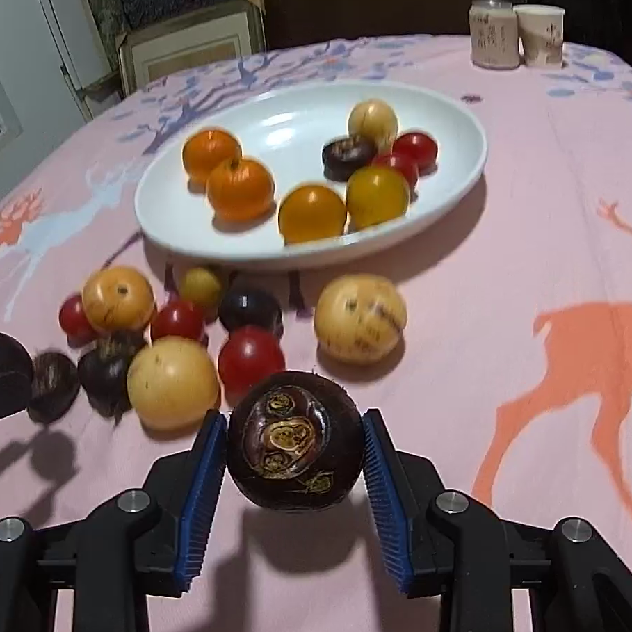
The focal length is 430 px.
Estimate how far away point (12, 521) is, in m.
0.06
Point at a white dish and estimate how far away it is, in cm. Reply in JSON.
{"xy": [286, 126], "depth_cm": 37.3}
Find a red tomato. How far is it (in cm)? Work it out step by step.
Location: (251, 355)
Edge pixels: (220, 374), (276, 339)
Size in the image = √((276 - 220)² + (374 - 339)²) = 66 px
True size ≈ 2.9 cm
Depth = focal length · true size / size in the image = 430 · 2.9 / 66 = 18.9 cm
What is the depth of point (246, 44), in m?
1.26
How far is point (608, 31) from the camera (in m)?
0.79
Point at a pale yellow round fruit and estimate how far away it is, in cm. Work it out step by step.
Location: (359, 311)
Edge pixels: (313, 319), (407, 319)
Size in the image = 407 - 313 = 94 px
True size ≈ 4.1 cm
Depth = focal length · true size / size in the image = 430 · 4.1 / 94 = 18.8 cm
